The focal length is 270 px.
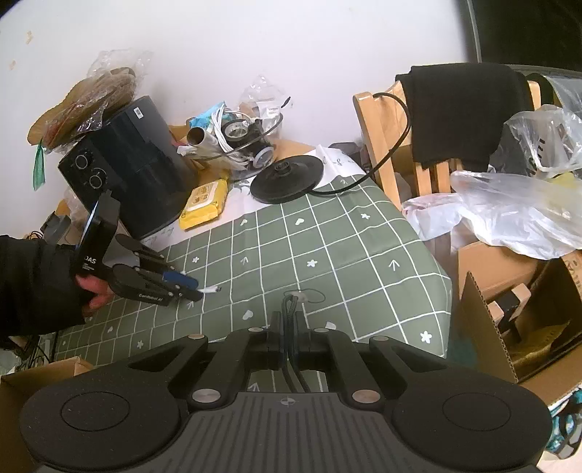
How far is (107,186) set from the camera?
1.536 feet

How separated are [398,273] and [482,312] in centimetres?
12.9

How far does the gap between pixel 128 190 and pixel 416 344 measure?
0.570 meters

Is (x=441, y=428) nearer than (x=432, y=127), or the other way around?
(x=441, y=428)

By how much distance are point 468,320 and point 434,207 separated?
181 millimetres

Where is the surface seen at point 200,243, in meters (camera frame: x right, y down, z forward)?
(-0.161, -0.020, 0.493)

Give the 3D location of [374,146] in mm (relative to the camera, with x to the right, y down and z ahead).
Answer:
(145, -177, 415)

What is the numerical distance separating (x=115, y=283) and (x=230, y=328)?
6.12 inches

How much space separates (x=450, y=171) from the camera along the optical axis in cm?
45.7

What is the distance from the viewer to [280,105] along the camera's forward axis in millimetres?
562

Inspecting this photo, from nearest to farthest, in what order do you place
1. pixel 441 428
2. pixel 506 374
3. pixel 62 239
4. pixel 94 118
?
pixel 441 428
pixel 506 374
pixel 94 118
pixel 62 239

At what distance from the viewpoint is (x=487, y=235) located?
12.75 inches

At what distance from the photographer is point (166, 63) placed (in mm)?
593

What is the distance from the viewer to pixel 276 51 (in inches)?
24.48

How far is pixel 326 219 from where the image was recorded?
0.417 meters

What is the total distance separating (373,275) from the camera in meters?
0.318

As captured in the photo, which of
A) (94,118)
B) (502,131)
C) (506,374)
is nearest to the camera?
(506,374)

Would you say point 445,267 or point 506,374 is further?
point 445,267

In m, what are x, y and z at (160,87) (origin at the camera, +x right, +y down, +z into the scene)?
(-0.375, -0.494, 0.644)

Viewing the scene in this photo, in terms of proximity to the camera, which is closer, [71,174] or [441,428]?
[441,428]

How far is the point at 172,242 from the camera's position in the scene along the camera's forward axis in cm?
53.0

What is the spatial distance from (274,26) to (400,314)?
769 mm

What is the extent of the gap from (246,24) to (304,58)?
0.652ft
